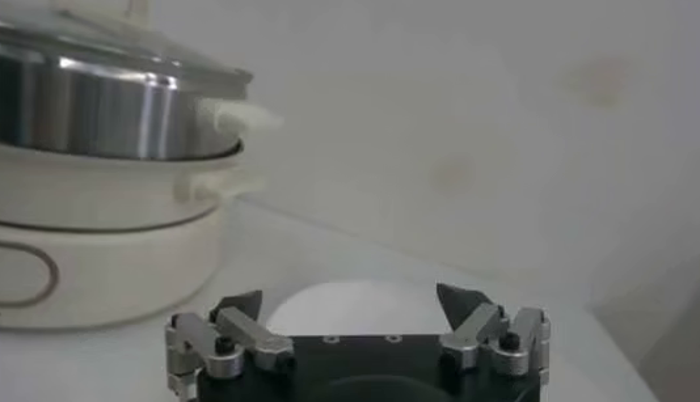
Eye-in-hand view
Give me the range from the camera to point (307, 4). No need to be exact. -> 0.65 meters
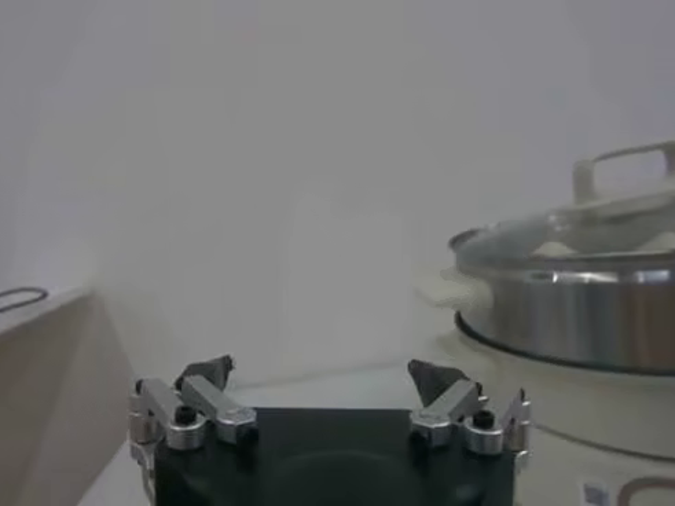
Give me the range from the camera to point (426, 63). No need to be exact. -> 0.69 meters
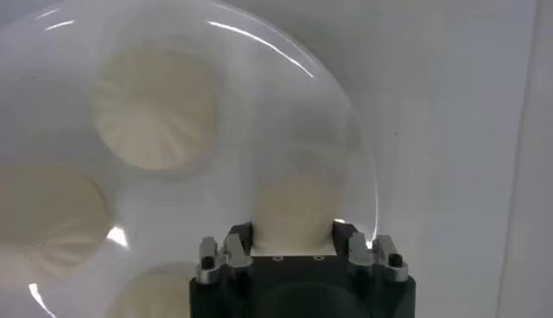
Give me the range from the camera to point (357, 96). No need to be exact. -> 0.25 meters
